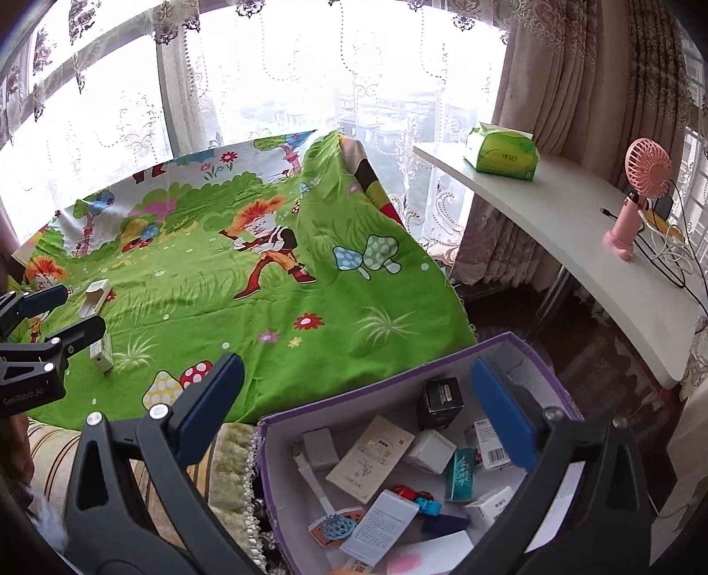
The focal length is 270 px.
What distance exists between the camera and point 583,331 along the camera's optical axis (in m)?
1.057

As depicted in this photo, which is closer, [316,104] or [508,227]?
[316,104]

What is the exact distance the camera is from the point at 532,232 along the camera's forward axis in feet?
1.042

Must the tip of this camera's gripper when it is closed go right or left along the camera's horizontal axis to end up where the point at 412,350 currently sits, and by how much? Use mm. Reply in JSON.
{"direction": "right", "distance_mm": 58}

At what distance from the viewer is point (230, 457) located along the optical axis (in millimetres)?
167

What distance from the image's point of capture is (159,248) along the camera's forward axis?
17.99 inches

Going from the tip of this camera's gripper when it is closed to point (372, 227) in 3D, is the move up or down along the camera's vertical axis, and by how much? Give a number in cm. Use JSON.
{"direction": "up", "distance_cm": 10.3}

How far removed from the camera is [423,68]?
50.5cm

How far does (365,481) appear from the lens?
22.1 centimetres

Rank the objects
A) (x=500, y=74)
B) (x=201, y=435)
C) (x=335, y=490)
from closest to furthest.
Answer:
(x=201, y=435), (x=335, y=490), (x=500, y=74)

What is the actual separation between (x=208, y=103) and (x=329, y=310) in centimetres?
61.8

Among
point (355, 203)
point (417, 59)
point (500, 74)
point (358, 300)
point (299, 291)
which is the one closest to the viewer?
point (358, 300)

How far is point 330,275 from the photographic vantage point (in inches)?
14.31

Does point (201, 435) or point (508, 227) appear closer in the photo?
point (201, 435)

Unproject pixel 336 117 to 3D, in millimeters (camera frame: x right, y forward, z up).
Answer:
(-57, 621, 409)

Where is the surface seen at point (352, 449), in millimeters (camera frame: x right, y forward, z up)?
(-6, 250, -187)

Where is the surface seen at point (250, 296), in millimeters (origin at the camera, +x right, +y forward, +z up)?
(-147, 350, -29)

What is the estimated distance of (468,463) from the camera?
24.3 centimetres

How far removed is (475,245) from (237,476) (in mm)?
991

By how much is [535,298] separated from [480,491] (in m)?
1.120

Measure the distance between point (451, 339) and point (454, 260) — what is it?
2.564 ft

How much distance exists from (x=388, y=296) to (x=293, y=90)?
575mm

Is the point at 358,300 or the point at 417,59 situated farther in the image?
the point at 417,59

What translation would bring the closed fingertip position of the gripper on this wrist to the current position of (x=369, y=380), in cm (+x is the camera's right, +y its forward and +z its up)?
(1.0, 12.6, -6.7)

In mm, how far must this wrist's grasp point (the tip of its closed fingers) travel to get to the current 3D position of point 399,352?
165

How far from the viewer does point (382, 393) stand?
0.861 feet

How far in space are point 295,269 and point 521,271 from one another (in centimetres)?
100.4
